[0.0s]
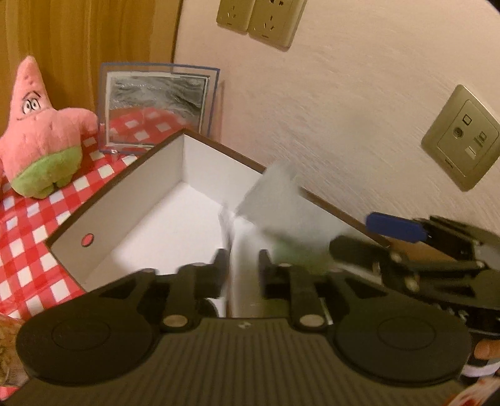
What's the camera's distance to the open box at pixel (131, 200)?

The depth at the open box at pixel (131, 200) is 11.2 in.

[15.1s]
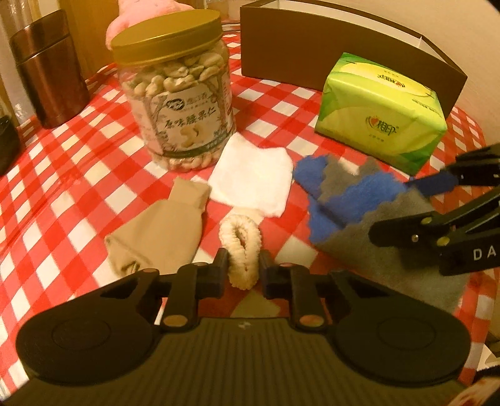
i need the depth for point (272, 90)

The depth at point (272, 90) is 12.1 in.

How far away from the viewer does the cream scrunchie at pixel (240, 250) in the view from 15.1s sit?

Relative to the camera, the cream scrunchie at pixel (240, 250) in the view from 15.1s sits at a depth of 5.9 in.

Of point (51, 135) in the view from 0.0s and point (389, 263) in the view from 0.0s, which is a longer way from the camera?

Measured from the camera, the farther of point (51, 135) in the view from 0.0s and point (389, 263) in the view from 0.0s is point (51, 135) in the view from 0.0s.

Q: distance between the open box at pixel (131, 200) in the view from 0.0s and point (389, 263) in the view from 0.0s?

Point (389, 263) in the view from 0.0s lies at a distance from the open box at pixel (131, 200) in the view from 0.0s of about 11.5 in.

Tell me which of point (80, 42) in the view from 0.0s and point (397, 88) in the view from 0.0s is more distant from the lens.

Checking point (80, 42) in the view from 0.0s against point (397, 88) in the view from 0.0s, the farther from the camera turns out to be point (80, 42) in the view from 0.0s.

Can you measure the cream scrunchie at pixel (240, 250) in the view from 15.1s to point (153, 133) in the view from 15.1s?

The segment joining the cream scrunchie at pixel (240, 250) in the view from 15.1s and point (153, 133) in the view from 15.1s has a length of 4.8 in.

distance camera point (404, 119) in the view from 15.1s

Relative to the camera, point (404, 119) in the view from 15.1s sits at a depth of 6.8 in.

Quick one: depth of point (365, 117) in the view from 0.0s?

The camera sees point (365, 117) in the view from 0.0s at a depth of 9.6 in.

